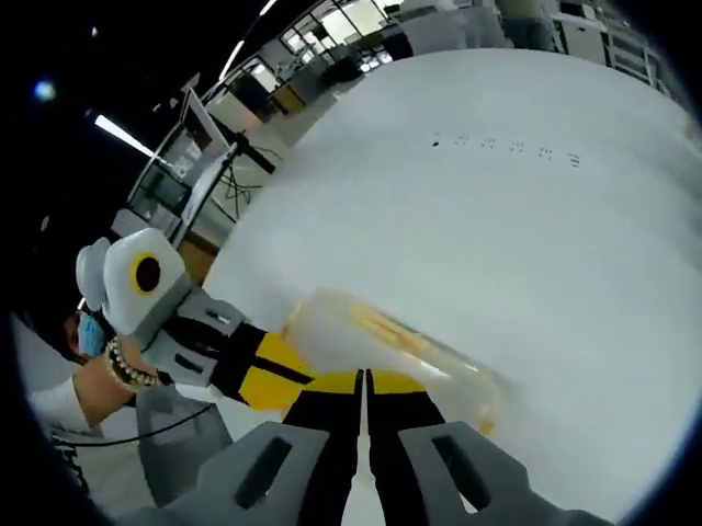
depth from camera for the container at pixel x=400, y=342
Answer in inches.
Depth: 8.5 inches.
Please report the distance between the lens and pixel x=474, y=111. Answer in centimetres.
It's 30.5 centimetres away.
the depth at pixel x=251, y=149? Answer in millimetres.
Approximately 701 millimetres.
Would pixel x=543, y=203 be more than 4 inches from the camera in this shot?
yes
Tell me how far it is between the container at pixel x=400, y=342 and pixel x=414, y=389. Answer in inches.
About 5.3 inches.
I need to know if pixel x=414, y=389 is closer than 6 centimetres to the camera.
no
